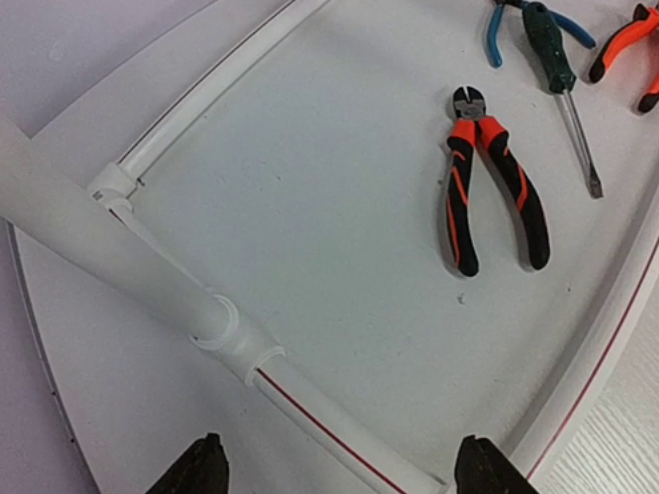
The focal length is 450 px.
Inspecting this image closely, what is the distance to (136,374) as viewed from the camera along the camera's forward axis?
31.1 cm

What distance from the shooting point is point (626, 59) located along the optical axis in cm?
33.1

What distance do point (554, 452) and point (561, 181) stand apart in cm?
18.8

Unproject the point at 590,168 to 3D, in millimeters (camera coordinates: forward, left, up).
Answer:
(295, -192, 57)

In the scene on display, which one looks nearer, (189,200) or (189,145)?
(189,200)

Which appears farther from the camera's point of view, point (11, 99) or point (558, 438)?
point (11, 99)

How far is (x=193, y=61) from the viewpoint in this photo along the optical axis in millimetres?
441

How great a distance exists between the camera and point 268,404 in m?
0.282

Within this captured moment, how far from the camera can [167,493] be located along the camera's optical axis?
0.231 feet

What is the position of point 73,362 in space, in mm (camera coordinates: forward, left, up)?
(327, 210, -96)

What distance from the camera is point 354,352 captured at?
0.285 metres

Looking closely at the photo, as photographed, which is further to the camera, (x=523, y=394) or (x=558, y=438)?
(x=523, y=394)

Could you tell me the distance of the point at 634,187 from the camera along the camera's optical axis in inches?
11.16

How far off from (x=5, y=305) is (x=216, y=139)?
0.823 feet

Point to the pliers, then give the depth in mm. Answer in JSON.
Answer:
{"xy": [518, 195], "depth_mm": 292}

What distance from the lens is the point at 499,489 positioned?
0.070 meters

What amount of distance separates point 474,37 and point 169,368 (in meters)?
0.380

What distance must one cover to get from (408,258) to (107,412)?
0.822 feet
